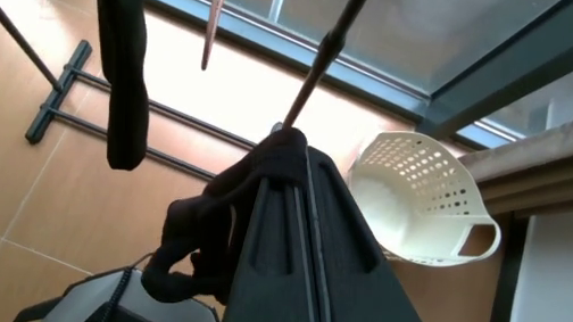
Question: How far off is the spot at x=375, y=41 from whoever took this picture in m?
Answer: I'd estimate 1.27 meters.

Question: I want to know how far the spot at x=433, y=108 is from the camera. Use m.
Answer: I'd estimate 1.38 meters.

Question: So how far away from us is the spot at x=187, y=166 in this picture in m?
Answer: Its depth is about 1.25 meters.

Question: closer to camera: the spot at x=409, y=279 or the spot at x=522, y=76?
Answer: The spot at x=522, y=76, I think.

